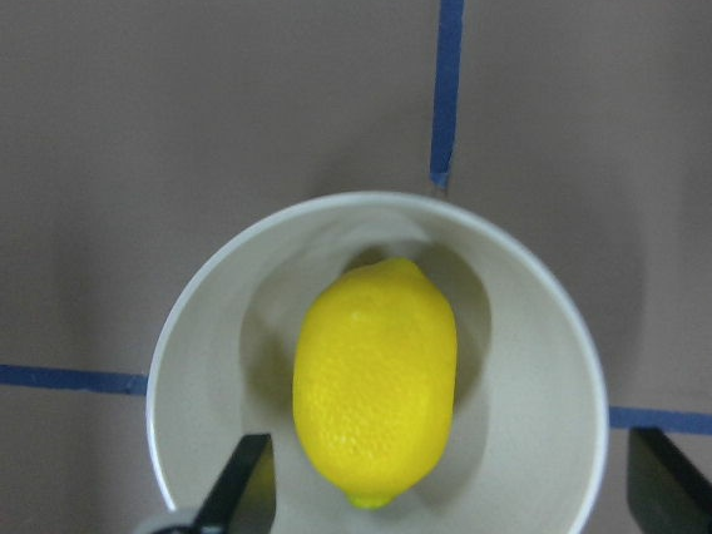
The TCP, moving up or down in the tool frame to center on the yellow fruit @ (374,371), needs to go 0.5 centimetres up.
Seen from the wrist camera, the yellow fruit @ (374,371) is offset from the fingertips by 2.2 centimetres to the left.
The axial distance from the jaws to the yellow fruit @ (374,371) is 4.4 centimetres.
